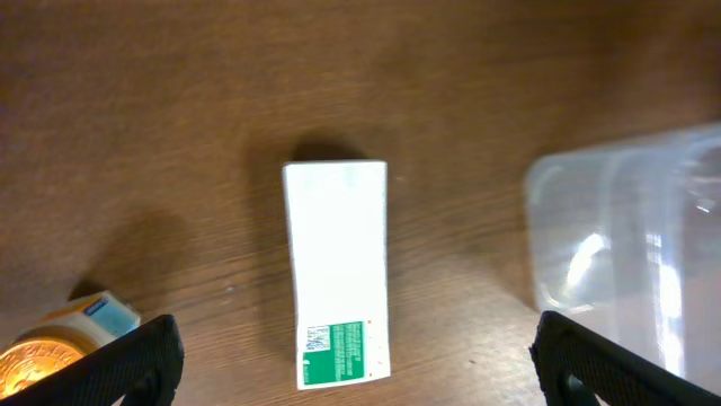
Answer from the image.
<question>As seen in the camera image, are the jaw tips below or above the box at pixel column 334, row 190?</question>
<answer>below</answer>
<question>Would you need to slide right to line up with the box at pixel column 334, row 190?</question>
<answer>no</answer>
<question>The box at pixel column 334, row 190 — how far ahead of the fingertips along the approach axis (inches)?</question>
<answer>4</answer>
